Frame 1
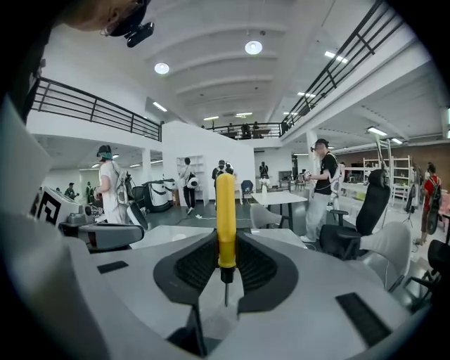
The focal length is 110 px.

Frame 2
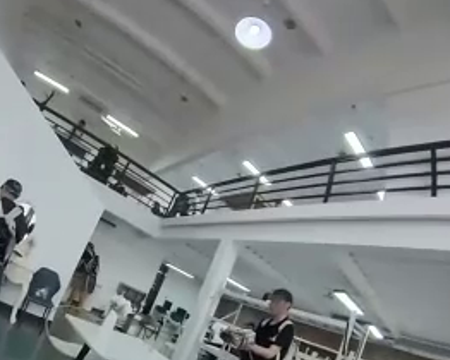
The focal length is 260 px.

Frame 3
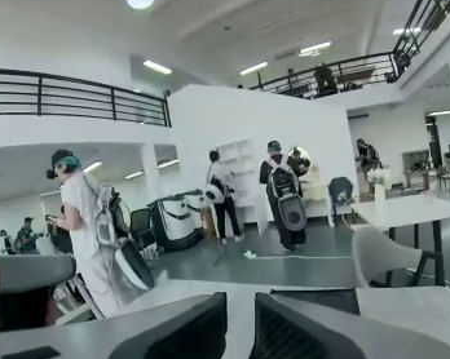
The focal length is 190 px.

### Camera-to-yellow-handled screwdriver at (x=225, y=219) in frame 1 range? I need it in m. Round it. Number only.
0.1

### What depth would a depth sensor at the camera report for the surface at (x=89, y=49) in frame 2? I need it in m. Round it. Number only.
6.3

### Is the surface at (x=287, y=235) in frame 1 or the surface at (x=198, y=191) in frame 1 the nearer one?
surface at (x=287, y=235) in frame 1

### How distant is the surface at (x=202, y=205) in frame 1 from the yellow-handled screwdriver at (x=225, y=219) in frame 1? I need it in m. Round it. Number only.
4.0

